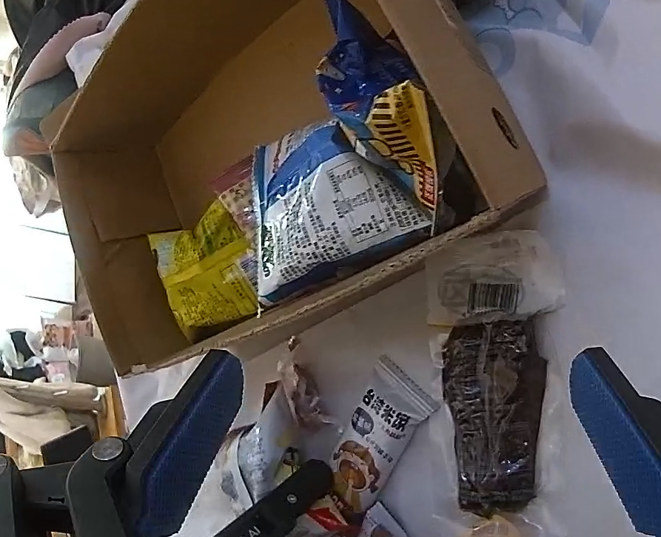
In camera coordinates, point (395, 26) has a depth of 127 millimeters.
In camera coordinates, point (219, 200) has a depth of 305 millimeters.
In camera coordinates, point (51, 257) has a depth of 2493 millimeters.
